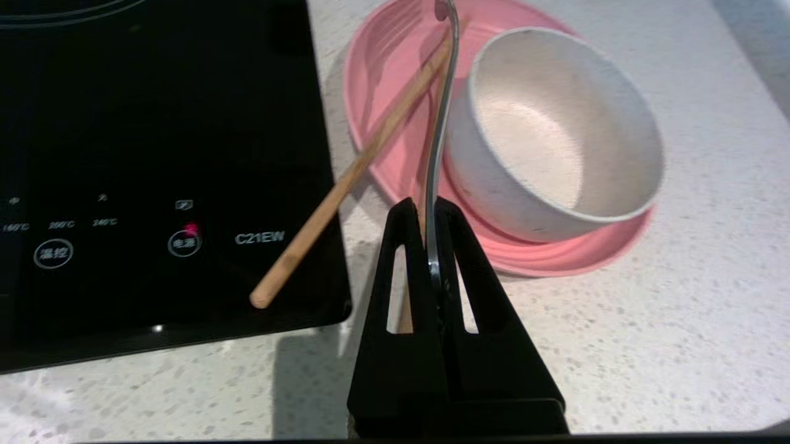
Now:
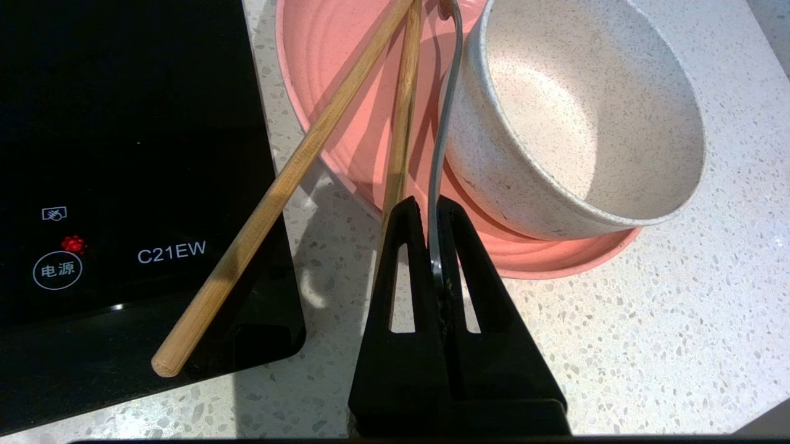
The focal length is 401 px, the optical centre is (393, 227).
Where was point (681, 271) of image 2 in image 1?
[680, 290]
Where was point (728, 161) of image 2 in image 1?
[730, 198]
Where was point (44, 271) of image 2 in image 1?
[175, 243]
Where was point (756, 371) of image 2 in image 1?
[756, 387]
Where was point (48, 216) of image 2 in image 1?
[179, 206]
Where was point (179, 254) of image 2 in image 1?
[264, 239]
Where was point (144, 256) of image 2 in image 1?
[240, 239]
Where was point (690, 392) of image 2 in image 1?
[688, 397]
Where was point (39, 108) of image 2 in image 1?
[179, 133]
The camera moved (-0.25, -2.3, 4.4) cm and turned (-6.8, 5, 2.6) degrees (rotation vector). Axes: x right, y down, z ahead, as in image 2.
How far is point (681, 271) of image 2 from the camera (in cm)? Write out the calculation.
In image 1: (680, 290)
Lens distortion: small
Corrected for the turn = (680, 290) rotated by (6.8, -5, -2.6) degrees = (629, 228)
Shift in x = 629 - 681 = -52 px
Pixels from centre = 629 - 393 = 236 px
Depth = (focal length * move right - pixels from centre * move ahead) / shift = (401 * (-0.25) - 236 * 4.4) / (-52) = (-100.25 - 1038.4) / (-52) = -1138.65 / (-52) = 21.9 cm
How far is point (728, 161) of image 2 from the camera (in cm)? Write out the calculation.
In image 1: (730, 198)
Lens distortion: small
Corrected for the turn = (730, 198) rotated by (6.8, -5, -2.6) degrees = (677, 139)
Shift in x = 677 - 728 = -51 px
Pixels from centre = 677 - 393 = 284 px
Depth = (focal length * move right - pixels from centre * move ahead) / shift = (401 * (-0.25) - 284 * 4.4) / (-51) = (-100.25 - 1249.6) / (-51) = -1349.85 / (-51) = 26.5 cm
